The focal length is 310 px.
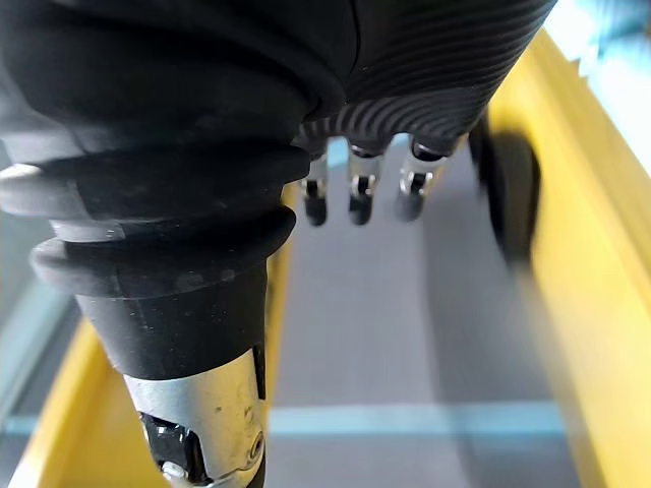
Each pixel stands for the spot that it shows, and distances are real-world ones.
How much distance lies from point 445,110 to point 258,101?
72 mm

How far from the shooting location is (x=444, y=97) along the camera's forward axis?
93 mm

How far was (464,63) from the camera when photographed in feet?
0.258

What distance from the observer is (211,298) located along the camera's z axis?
0.234 feet

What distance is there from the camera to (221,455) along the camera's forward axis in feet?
0.306

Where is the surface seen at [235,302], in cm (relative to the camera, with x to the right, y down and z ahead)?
(-2.0, 1.2, 7.6)

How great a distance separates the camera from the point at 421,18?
0.209 feet

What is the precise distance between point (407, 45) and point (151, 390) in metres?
0.104

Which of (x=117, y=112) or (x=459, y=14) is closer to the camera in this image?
(x=117, y=112)

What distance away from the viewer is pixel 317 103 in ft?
0.226

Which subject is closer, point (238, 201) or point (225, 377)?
point (238, 201)

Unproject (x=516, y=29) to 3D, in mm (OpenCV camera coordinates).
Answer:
(46, -53, 71)

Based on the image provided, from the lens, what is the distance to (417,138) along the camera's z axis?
0.127 meters

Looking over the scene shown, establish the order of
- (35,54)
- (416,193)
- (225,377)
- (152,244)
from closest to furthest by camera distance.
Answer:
(35,54) < (152,244) < (225,377) < (416,193)

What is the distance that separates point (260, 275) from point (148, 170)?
37 mm

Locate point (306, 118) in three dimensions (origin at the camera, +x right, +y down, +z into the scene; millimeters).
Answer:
(-3, -35, 77)

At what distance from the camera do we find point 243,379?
91 mm

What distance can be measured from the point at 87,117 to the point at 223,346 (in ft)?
0.189

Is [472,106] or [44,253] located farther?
[472,106]

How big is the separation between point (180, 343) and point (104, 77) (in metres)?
0.056

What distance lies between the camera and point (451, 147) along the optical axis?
0.450 ft

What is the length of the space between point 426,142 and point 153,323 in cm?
12.1

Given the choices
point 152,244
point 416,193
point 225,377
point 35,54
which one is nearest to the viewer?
point 35,54
